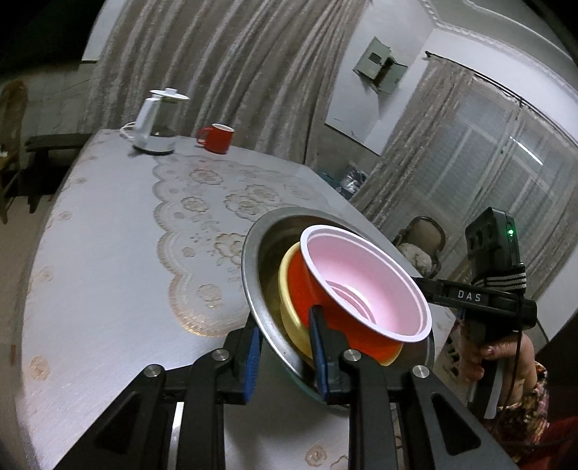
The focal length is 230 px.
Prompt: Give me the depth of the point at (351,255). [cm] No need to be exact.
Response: 20

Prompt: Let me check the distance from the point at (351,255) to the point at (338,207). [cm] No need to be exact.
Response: 65

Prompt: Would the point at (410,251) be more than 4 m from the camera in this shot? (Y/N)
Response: N

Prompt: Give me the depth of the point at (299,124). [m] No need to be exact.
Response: 1.88

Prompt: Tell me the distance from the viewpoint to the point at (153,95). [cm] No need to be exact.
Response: 42

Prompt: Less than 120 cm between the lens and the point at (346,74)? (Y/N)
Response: N

